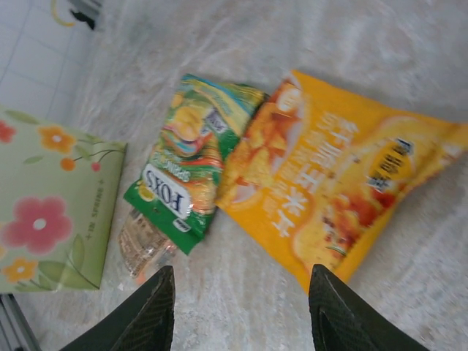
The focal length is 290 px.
Input: If the box drawn around the small orange packet located at (322, 167) is expanded until it covers the green packet located at (210, 113) too, which vertical edge of the box stays where it was, the right or left one?
Output: right
Input: If a background remover erased everything farther away than the nearer of the small orange packet located at (322, 167) and the green packet located at (210, 113), would the small orange packet located at (322, 167) be erased?
Output: no
Input: Splitting the image with a vertical line between the green packet located at (210, 113) and the small orange packet located at (322, 167), is the small orange packet located at (322, 167) in the left or right part?
Output: right
Input: If y coordinates were measured upward from the bottom edge of the photo, which of the small orange packet located at (322, 167) or the green packet located at (210, 113) would have the larger y?
Output: the green packet
Input: With only the camera's flash lighting them and equally reflective surfaces, which should I tell someone will look dimmer, the green packet located at (210, 113) or the small orange packet located at (322, 167)?
Output: the green packet
